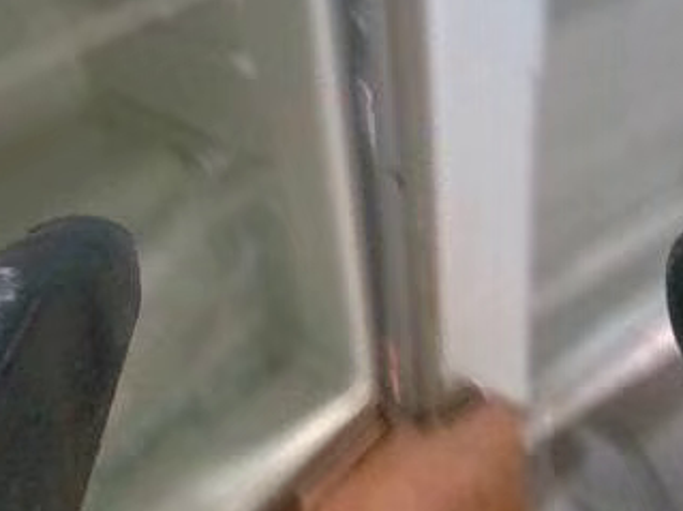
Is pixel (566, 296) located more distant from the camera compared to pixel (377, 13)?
Yep
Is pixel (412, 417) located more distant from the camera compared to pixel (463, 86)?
Yep
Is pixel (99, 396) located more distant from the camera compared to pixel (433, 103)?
Nope
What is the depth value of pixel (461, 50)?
23.6 inches
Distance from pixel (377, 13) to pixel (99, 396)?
20.5 inches
